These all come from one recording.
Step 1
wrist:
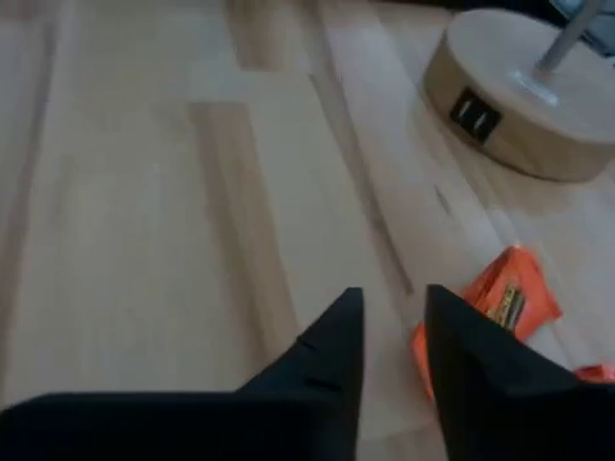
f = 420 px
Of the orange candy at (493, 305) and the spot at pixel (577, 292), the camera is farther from the spot at pixel (577, 292).
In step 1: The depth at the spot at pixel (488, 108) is 8.9 inches.
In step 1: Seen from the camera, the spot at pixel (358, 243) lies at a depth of 7.3 inches.
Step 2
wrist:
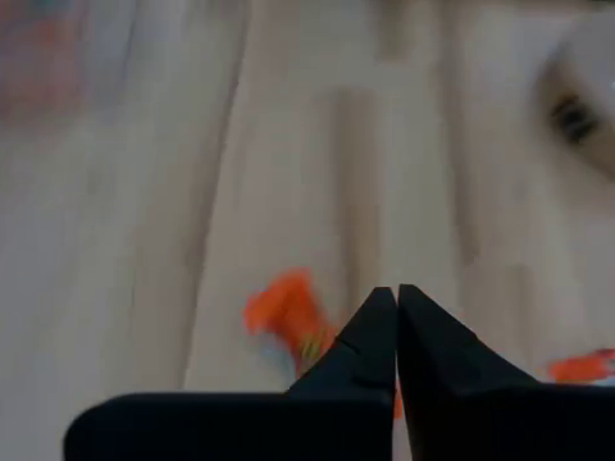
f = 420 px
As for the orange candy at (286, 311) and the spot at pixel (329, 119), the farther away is the spot at pixel (329, 119).
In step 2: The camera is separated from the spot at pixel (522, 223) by 9.3 inches.
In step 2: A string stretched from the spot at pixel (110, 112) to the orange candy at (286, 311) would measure 6.7 inches.
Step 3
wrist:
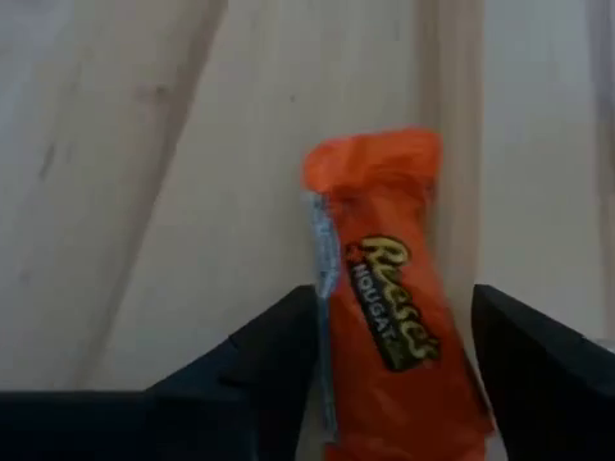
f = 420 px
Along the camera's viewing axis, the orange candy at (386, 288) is 3.7 inches out.
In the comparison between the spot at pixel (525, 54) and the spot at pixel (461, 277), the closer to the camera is the spot at pixel (461, 277).
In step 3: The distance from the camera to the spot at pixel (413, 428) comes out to 3.4 inches.
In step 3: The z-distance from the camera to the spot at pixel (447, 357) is 3.6 inches.
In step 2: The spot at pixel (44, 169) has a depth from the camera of 9.8 inches.
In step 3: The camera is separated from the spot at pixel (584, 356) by 2.5 inches.
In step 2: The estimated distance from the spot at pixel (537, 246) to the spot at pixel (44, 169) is 11.2 inches.
